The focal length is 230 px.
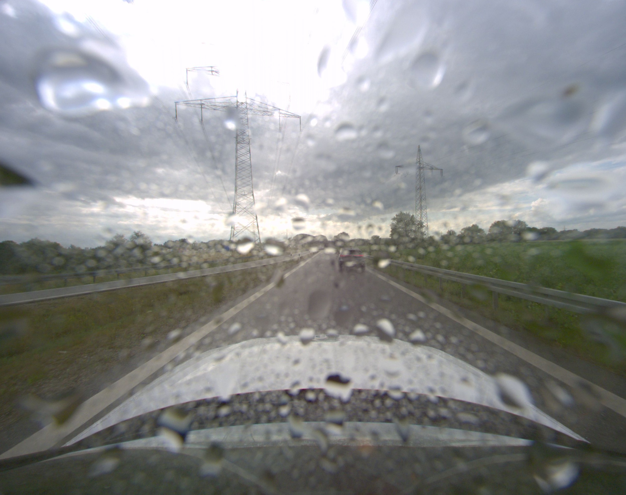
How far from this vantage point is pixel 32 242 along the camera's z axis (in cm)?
5668

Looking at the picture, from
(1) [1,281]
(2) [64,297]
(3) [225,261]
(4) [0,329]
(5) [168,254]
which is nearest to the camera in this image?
(4) [0,329]

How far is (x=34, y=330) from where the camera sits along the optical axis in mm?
5251

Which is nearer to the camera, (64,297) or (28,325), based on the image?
(28,325)

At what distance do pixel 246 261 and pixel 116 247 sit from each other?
50696 mm

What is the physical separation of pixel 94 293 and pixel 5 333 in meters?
3.87

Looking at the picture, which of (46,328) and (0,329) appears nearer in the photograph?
(0,329)

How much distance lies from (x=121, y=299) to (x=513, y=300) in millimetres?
11825

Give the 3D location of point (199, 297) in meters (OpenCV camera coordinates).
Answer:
(-3.96, 1.71, 7.87)

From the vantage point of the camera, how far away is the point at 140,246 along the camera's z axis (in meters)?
64.1

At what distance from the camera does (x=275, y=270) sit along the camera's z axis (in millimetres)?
16888

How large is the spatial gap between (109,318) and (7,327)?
168cm

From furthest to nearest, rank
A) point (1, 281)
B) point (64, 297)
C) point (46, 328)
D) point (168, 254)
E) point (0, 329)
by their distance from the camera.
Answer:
point (168, 254) → point (1, 281) → point (64, 297) → point (46, 328) → point (0, 329)

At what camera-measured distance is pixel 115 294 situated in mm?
8398

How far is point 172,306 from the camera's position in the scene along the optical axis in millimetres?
6802

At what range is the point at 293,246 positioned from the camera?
95.7 ft

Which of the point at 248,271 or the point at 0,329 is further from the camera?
the point at 248,271

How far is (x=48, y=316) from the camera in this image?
5.97 metres

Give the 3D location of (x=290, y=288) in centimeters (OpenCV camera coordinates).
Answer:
(-98, 156, 872)

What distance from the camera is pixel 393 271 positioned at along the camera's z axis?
13.2 metres

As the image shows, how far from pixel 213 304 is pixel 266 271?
10.0 m

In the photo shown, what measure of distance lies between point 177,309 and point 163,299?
2.82 metres

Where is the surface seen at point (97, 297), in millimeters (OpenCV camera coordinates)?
(-7525, 1719, 8006)
